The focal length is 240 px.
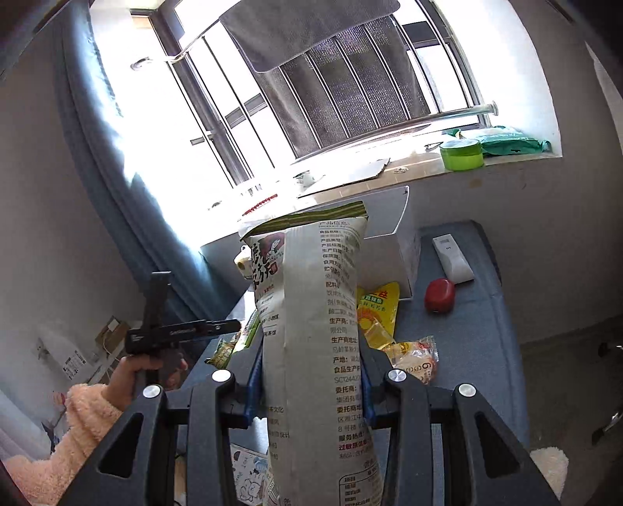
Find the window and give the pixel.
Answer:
(237, 83)

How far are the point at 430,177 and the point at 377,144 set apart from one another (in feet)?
1.588

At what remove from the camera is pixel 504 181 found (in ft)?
1.210

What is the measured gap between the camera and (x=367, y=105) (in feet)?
2.422

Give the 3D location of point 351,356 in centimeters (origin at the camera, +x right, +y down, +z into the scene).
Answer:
(1.6, 3.2, 8.4)

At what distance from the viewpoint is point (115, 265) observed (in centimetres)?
84.7

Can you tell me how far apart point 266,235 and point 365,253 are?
247mm

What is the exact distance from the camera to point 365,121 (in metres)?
0.784

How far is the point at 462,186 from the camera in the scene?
0.421 metres

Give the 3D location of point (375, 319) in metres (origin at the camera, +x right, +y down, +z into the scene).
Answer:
(0.089, 0.066, 0.300)

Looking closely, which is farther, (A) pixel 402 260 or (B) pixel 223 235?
(B) pixel 223 235

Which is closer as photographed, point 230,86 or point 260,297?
point 260,297

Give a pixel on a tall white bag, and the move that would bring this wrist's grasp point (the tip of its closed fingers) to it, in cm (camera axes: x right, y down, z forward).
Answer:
[322, 331], offset (0.5, -1.3, -4.3)

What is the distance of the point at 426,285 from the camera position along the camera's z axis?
0.367m

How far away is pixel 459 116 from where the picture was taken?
24.29 inches

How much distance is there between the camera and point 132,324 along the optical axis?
0.866 metres

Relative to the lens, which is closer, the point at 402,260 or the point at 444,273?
the point at 402,260

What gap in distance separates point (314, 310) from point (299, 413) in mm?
39

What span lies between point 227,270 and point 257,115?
69.7 centimetres
